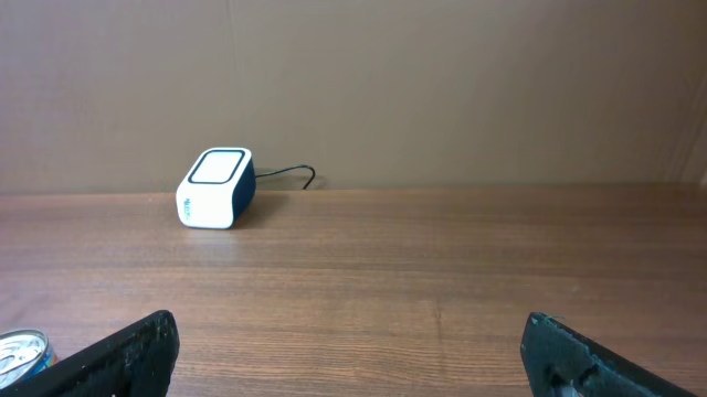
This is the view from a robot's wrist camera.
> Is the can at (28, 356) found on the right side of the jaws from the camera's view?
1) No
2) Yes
1
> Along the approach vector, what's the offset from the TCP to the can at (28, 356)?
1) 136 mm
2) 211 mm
1
